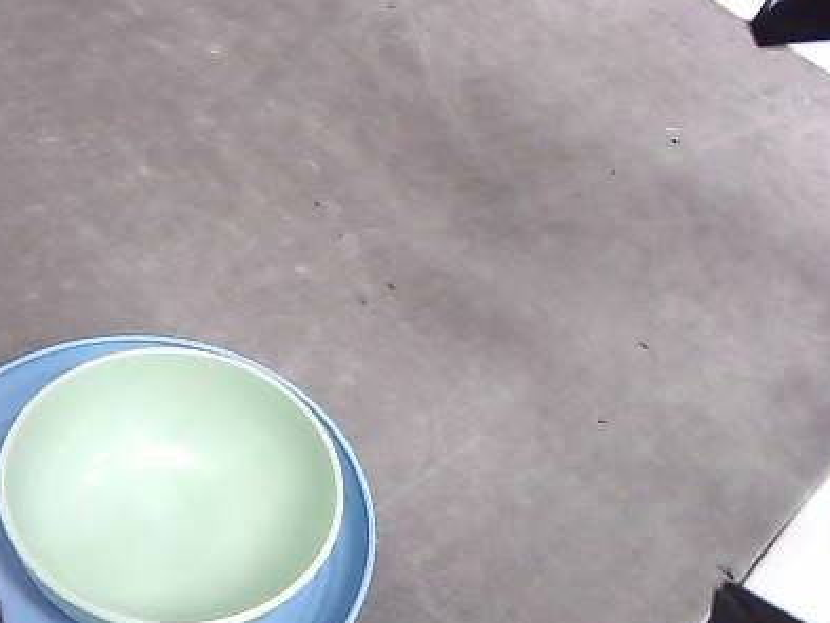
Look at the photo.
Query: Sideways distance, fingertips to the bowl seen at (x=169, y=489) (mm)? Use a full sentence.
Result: The sideways correction needed to align the end effector with the bowl seen at (x=169, y=489) is 90 millimetres left.
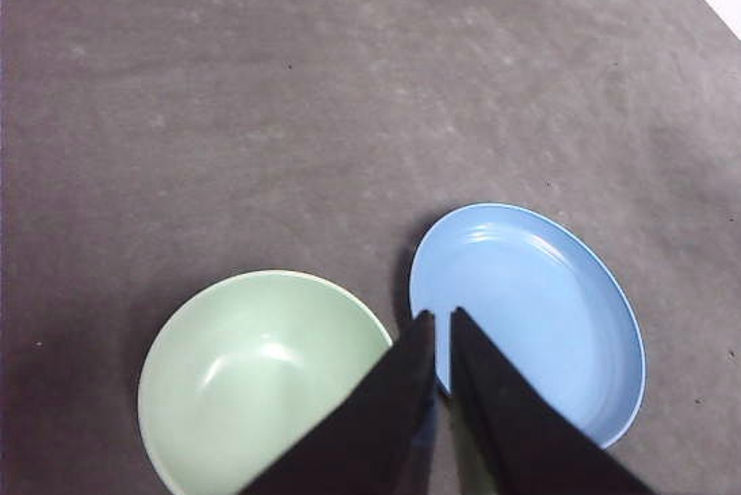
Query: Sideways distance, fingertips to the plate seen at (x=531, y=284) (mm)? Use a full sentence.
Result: The sideways correction needed to align the end effector with the plate seen at (x=531, y=284) is 71 millimetres right.
